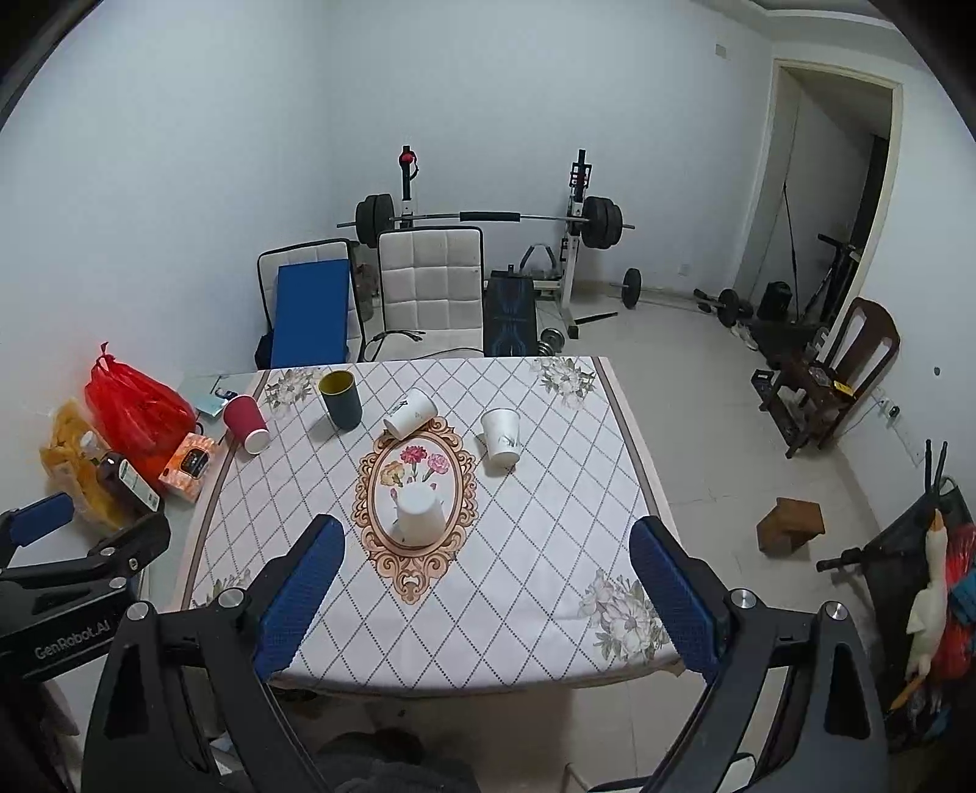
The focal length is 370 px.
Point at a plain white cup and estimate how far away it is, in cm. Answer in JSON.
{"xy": [415, 409], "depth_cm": 60.9}
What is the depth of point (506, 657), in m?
0.380
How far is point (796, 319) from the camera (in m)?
2.301
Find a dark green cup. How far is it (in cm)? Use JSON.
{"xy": [337, 389], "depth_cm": 62.7}
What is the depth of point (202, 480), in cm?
53.3
